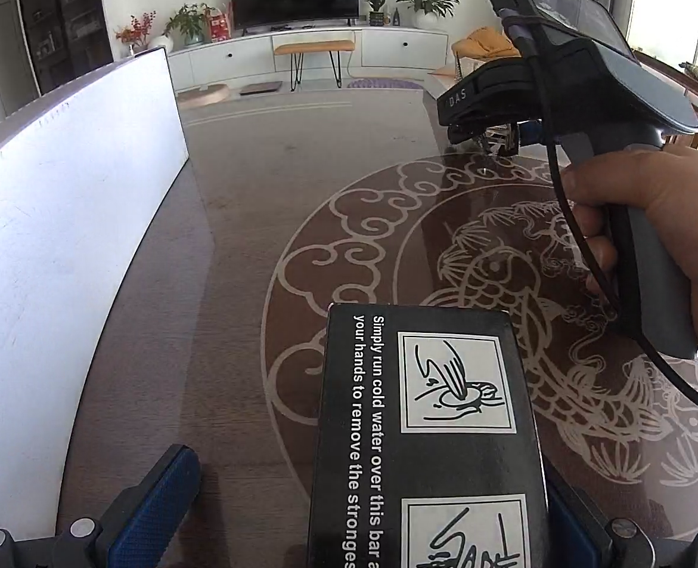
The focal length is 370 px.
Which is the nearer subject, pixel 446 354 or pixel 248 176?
pixel 446 354

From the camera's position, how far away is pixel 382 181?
9.07 inches

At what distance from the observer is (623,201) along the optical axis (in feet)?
0.401

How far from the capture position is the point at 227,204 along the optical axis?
0.217 metres

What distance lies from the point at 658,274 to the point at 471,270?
9.1 centimetres

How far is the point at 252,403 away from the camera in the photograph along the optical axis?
123mm

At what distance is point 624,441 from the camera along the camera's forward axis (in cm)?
10.6

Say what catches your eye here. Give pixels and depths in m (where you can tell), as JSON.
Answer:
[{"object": "carp inlay", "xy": [510, 289], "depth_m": 0.162}, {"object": "white board", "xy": [3, 301]}]

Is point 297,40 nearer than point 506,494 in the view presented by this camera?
No

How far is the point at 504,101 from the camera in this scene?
0.533ft

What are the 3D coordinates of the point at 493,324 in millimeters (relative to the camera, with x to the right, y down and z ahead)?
(43, 11, 105)

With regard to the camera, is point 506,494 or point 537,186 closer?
point 506,494

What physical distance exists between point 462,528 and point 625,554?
3.8cm

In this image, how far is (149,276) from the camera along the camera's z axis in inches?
6.85

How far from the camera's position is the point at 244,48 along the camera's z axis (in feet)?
7.153

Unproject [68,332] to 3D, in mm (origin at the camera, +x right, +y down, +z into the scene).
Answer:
(-119, 15, 122)

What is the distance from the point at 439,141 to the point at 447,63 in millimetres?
2646

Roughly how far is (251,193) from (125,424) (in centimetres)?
15.6
